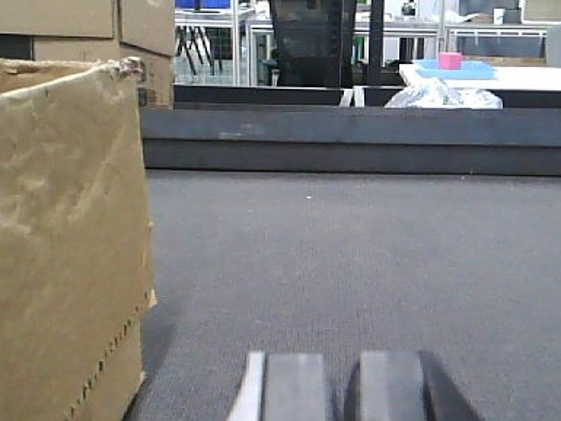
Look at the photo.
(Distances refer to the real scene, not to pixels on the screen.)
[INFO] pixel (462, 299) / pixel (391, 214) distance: 22 centimeters
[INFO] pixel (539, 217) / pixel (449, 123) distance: 22 centimeters
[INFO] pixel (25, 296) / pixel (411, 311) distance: 33 centimeters
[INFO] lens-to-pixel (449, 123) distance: 92 centimeters
